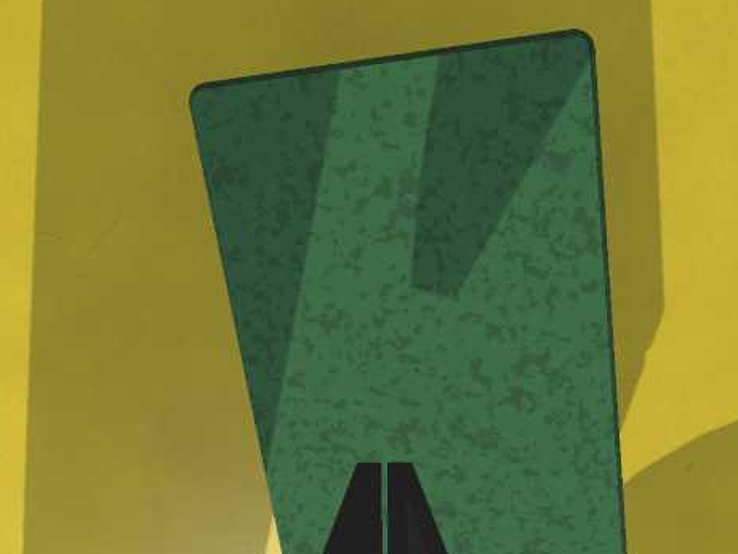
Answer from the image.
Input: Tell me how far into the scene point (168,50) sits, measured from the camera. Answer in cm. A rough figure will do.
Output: Approximately 13 centimeters.
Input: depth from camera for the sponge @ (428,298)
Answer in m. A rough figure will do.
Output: Somewhere near 0.11 meters.
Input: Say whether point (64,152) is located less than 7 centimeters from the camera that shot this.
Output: No.
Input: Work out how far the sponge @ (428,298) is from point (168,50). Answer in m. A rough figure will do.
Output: 0.07 meters or so.
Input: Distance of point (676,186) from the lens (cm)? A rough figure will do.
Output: It's about 13 centimeters away.
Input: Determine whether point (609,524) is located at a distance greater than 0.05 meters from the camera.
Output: Yes.
